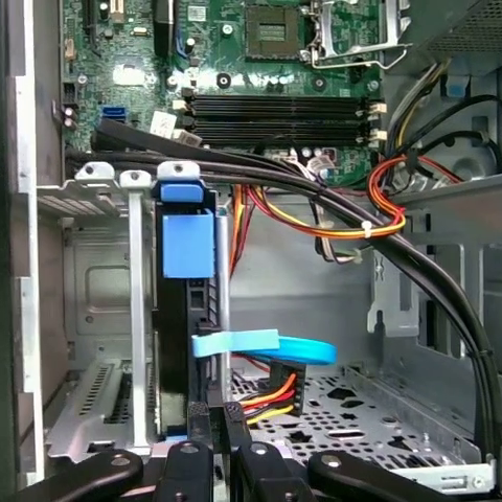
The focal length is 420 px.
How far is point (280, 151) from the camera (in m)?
0.308
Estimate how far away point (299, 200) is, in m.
0.333
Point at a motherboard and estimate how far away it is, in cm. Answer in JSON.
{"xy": [213, 72], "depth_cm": 31.3}
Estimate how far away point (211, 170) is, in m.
0.244
